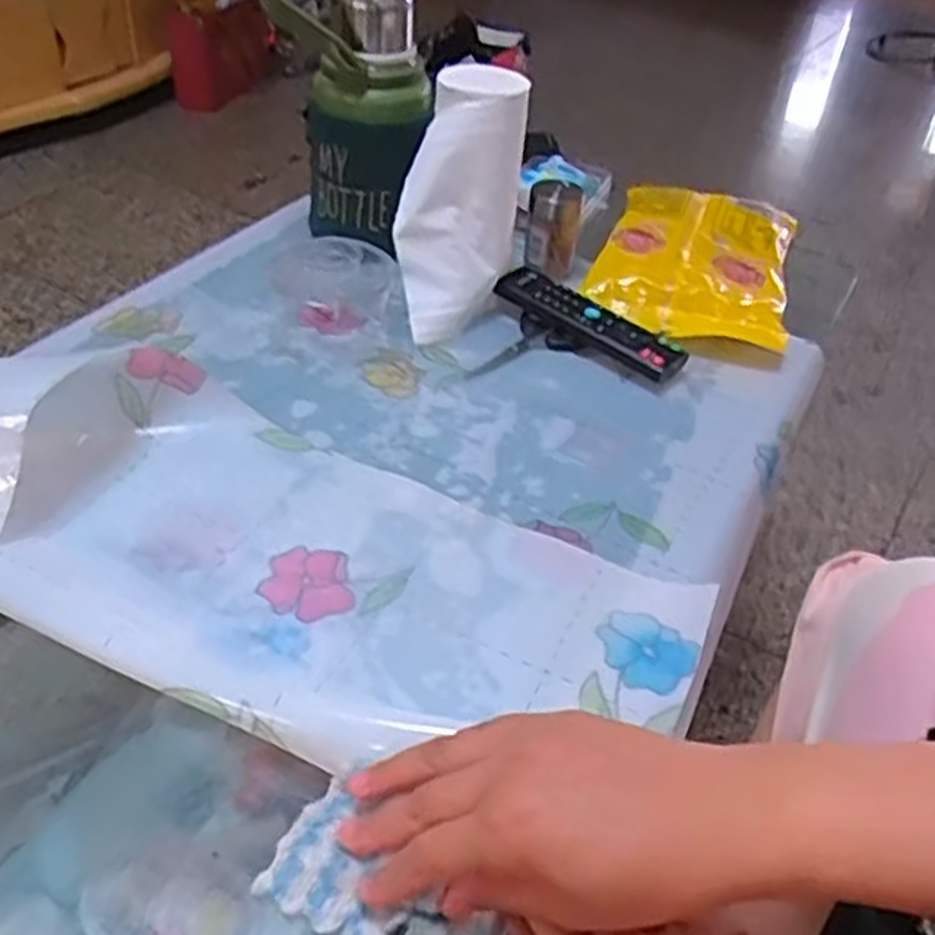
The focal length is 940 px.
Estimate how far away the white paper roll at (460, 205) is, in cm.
70.7
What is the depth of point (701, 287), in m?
0.774
